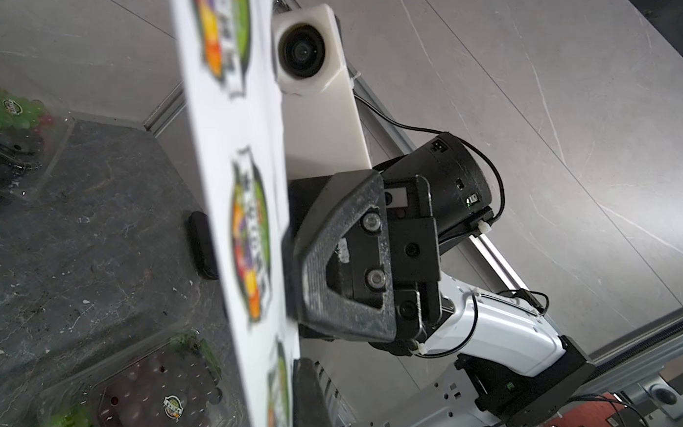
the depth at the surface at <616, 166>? Around 72.9 cm.
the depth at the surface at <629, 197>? Around 73.1 cm.
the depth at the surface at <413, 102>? Around 76.4 cm.
